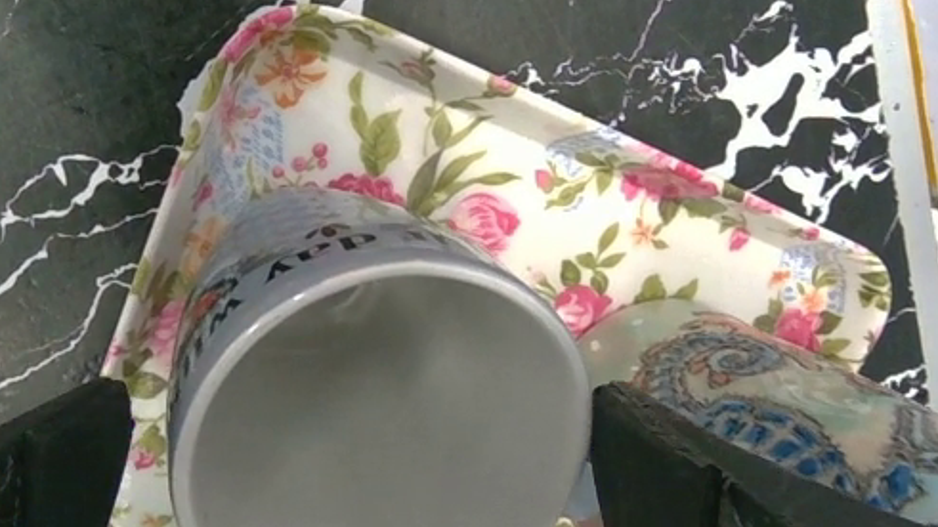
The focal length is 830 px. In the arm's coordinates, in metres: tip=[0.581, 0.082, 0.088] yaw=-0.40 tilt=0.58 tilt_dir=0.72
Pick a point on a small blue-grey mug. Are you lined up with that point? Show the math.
Small blue-grey mug: pixel (379, 443)
Spot straight below the gripper: (324, 344)
Gap right in the image ≈ 0.005 m
Gap up in the image ≈ -0.013 m
Image right, in the arm's axes = (cos(yaw), sin(yaw)) = (cos(-0.40), sin(-0.40)) = (0.921, -0.389)
Image up, in the arm's axes = (-sin(yaw), cos(yaw)) = (0.389, 0.921)
Move = gap right × image right + gap up × image up = 0.005 × (0.921, -0.389) + (-0.013) × (0.389, 0.921) = (0.000, -0.014) m
Target = tip + move = (0.581, 0.082) + (0.000, -0.014) = (0.581, 0.068) m
Distance to move = √(0.000² + (-0.014)²) = 0.014 m
Lined up (within 0.02 m)? 0.014 < 0.02, so yes
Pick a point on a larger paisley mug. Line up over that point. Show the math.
Larger paisley mug: pixel (828, 424)
Spot straight below the gripper: (324, 344)
Gap right in the image ≈ 0.095 m
Gap up in the image ≈ -0.013 m
Image right, in the arm's axes = (cos(yaw), sin(yaw)) = (cos(-0.40), sin(-0.40)) = (0.921, -0.389)
Image up, in the arm's axes = (-sin(yaw), cos(yaw)) = (0.389, 0.921)
Move = gap right × image right + gap up × image up = 0.095 × (0.921, -0.389) + (-0.013) × (0.389, 0.921) = (0.082, -0.049) m
Target = tip + move = (0.581, 0.082) + (0.082, -0.049) = (0.663, 0.033) m
Distance to move = √(0.082² + (-0.049)²) = 0.096 m
Lined up before the move (within 0.02 m)? 0.096 ≥ 0.02, so no
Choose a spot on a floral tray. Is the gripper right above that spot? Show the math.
Floral tray: pixel (732, 233)
Spot straight below the gripper: (324, 344)
Gap right in the image ≈ 0.130 m
Gap up in the image ≈ 0.002 m
Image right, in the arm's axes = (cos(yaw), sin(yaw)) = (cos(-0.40), sin(-0.40)) = (0.921, -0.389)
Image up, in the arm's axes = (-sin(yaw), cos(yaw)) = (0.389, 0.921)
Move = gap right × image right + gap up × image up = 0.130 × (0.921, -0.389) + 0.002 × (0.389, 0.921) = (0.121, -0.049) m
Target = tip + move = (0.581, 0.082) + (0.121, -0.049) = (0.702, 0.033) m
Distance to move = √(0.121² + (-0.049)²) = 0.131 m
Lined up (within 0.02 m)? 0.131 ≥ 0.02, so no
